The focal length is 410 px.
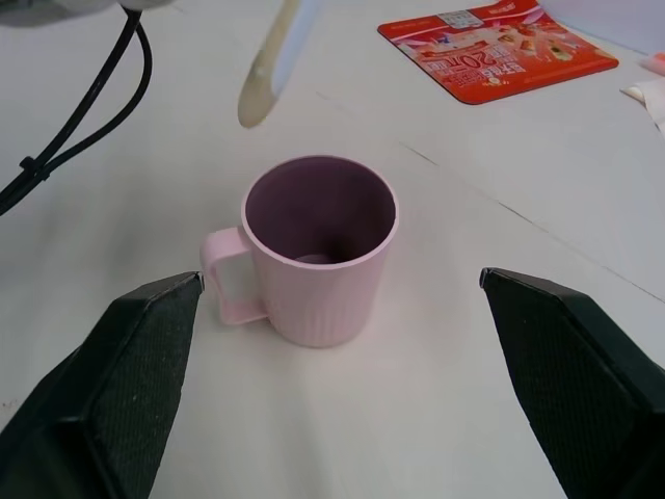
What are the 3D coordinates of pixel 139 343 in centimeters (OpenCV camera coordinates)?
(-3.1, 1.6, 6.9)

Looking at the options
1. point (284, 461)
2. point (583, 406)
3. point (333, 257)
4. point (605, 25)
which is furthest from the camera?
point (605, 25)

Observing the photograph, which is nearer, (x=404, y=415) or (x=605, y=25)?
(x=404, y=415)

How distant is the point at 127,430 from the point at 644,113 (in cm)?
57.4

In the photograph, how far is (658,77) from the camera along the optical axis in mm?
501

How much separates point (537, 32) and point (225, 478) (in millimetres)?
644

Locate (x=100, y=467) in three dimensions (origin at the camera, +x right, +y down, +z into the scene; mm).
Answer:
(-31, 30, 57)

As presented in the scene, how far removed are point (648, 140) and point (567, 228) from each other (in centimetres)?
18.5

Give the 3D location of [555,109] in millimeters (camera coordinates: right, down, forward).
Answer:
(254, -155, 447)

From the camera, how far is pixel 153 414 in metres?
0.072

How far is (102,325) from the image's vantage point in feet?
0.225

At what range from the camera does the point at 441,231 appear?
0.328 m

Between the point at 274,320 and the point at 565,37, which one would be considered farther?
the point at 565,37

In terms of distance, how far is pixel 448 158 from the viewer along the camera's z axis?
0.387 metres

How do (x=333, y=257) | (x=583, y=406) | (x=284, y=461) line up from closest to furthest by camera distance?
1. (x=583, y=406)
2. (x=284, y=461)
3. (x=333, y=257)

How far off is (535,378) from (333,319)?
16.6 centimetres

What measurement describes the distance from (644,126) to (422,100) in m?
0.240

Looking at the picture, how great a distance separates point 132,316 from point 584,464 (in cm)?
7.9

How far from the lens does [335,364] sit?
25.7 cm

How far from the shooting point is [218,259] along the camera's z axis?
8.27 inches

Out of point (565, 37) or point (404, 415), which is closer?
point (404, 415)

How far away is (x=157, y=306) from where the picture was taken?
0.076 meters

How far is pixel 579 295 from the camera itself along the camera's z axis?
75 mm
